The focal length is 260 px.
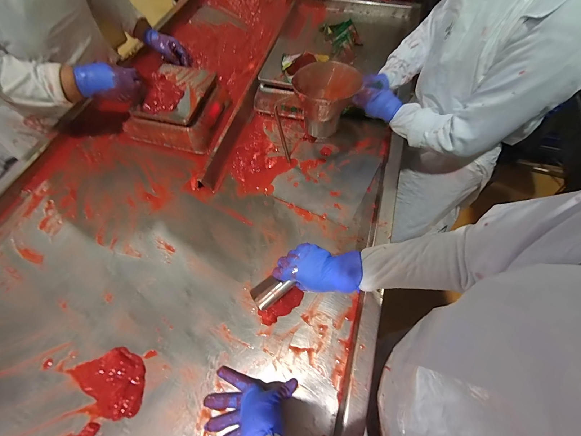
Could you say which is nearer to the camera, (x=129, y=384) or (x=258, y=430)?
(x=258, y=430)

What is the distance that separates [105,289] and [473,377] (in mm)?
731

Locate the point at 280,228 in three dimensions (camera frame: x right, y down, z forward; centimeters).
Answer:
(-2.7, 2.8, 67.2)

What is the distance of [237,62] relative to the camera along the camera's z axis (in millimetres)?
985

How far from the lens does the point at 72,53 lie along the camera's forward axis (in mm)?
740

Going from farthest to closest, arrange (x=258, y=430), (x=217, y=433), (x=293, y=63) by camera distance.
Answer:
(x=293, y=63) > (x=217, y=433) > (x=258, y=430)

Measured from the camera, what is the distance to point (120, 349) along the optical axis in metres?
0.56

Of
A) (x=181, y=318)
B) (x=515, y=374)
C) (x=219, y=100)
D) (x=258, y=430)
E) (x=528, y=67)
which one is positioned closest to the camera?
(x=515, y=374)

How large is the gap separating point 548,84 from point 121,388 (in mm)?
933

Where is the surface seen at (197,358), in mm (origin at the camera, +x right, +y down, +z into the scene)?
(-193, 292, 542)

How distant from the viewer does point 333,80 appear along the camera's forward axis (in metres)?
0.56

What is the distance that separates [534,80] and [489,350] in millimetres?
472

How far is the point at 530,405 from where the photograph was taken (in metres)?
0.15

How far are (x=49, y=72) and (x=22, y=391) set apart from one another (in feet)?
2.31

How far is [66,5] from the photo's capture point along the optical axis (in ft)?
2.32

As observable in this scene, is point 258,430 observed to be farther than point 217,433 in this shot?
No

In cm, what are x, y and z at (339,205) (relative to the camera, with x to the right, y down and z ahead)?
(13.0, -3.4, 69.2)

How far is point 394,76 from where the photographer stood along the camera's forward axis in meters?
0.70

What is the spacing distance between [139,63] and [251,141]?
57.4cm

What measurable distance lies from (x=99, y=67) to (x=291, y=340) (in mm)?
793

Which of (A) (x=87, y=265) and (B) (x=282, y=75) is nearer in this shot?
(A) (x=87, y=265)

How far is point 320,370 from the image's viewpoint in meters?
0.52

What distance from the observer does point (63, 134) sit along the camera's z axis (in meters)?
0.81
